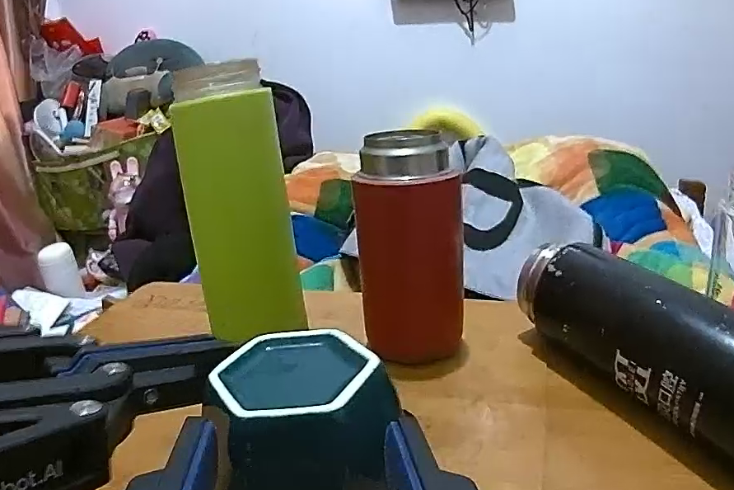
Quick one: is the red bottle near (409, 186) under 2.5 cm wide?
Answer:
No
